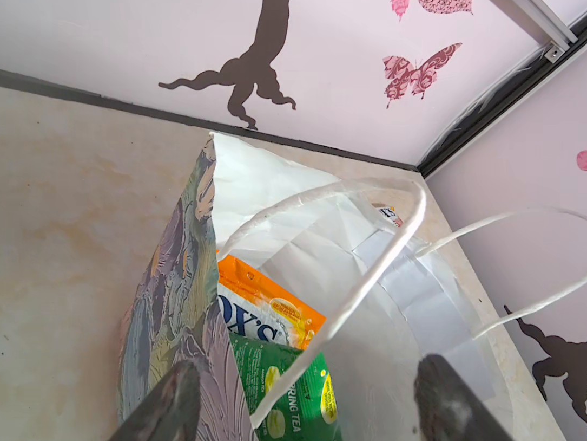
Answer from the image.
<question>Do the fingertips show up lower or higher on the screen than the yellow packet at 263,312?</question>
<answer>lower</answer>
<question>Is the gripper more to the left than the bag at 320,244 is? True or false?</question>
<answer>true</answer>
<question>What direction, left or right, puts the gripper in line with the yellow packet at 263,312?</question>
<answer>left</answer>
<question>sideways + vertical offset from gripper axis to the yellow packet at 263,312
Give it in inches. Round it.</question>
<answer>left by 1 in / down by 5 in</answer>
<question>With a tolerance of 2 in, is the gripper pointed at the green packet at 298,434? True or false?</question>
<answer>false</answer>
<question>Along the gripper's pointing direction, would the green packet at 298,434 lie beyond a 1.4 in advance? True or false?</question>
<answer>true</answer>
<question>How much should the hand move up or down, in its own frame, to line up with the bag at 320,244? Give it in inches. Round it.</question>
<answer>down by 4 in</answer>
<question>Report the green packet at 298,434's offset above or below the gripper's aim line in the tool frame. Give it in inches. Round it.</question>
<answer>down by 5 in</answer>
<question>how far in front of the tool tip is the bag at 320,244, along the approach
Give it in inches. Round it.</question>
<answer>8 in</answer>
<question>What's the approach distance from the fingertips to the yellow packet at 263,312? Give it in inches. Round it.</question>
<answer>5 in</answer>
